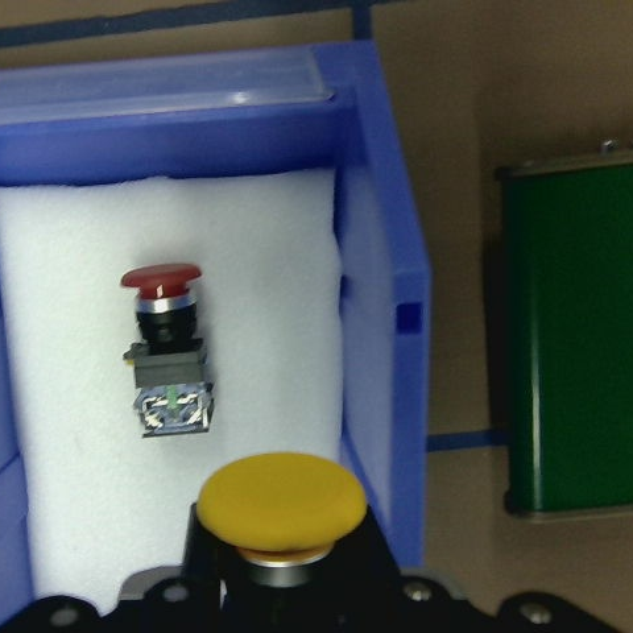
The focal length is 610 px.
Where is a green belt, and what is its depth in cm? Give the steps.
Location: (582, 330)
Edge pixels: (580, 158), (587, 508)
Apparent span = sqrt((587 - 580)**2 + (508 - 158)**2) = 350 px
Actual span ~ 16.1 cm
Depth = focal length * actual span / apparent span = 610 * 16.1 / 350 = 28.1 cm
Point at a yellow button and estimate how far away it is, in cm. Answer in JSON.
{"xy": [282, 500], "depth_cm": 13.7}
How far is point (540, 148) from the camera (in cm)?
32.7
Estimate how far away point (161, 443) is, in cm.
32.7
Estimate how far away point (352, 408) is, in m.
0.284
